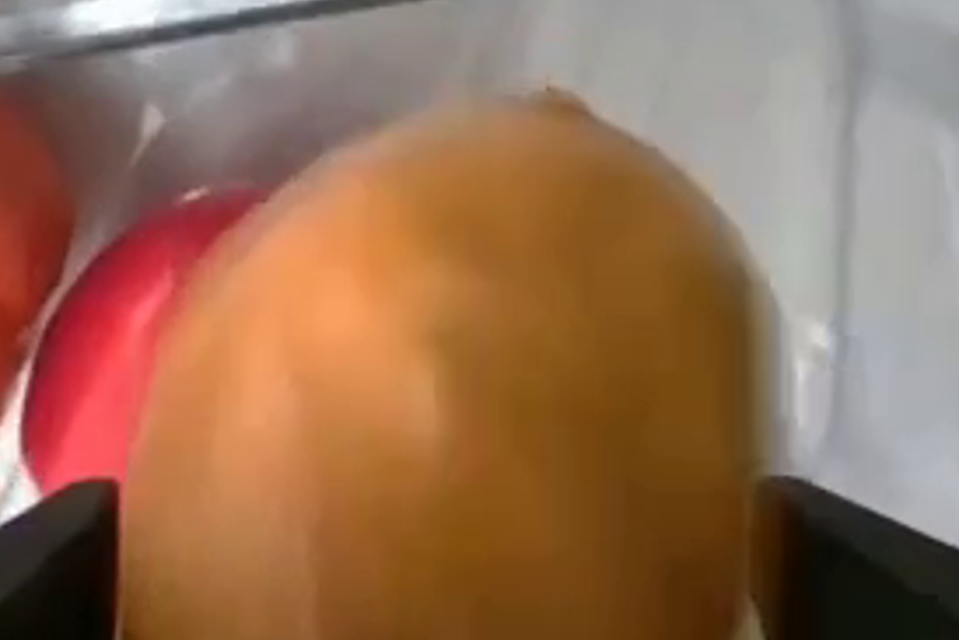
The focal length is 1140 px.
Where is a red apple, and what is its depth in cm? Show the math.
Position in the image: (85, 386)
Edge pixels: (39, 489), (188, 196)
Span in pixels = sqrt((188 - 39)**2 + (489 - 196)**2) = 329 px
Real span ~ 5.6 cm
Distance = focal length * real span / span in pixels = 1140 * 5.6 / 329 = 19.4 cm
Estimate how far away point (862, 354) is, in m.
0.274
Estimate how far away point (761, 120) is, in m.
0.246
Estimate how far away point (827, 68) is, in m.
0.241
